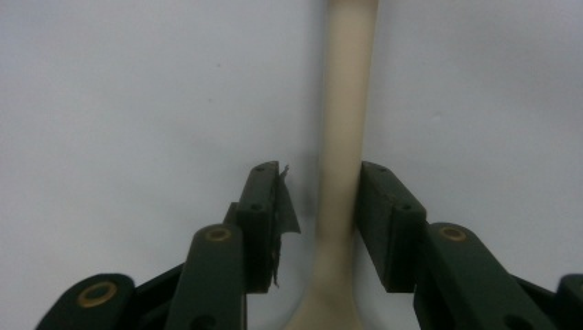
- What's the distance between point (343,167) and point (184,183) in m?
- Point (184,183) lies at a distance from point (343,167) of about 0.076 m.
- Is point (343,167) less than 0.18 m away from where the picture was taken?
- yes
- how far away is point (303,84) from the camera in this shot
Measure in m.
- The scene depth at point (303,84) is 0.121 m.
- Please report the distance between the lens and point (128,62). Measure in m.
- As far as I can tell, point (128,62) is 0.126 m from the camera.
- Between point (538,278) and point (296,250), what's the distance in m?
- The vector from point (538,278) to point (296,250) has a length of 0.094 m.
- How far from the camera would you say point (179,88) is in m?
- In this image, the depth of point (179,88) is roughly 0.126 m.
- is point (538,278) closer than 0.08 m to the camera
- no
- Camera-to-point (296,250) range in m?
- Point (296,250) is at a depth of 0.136 m.
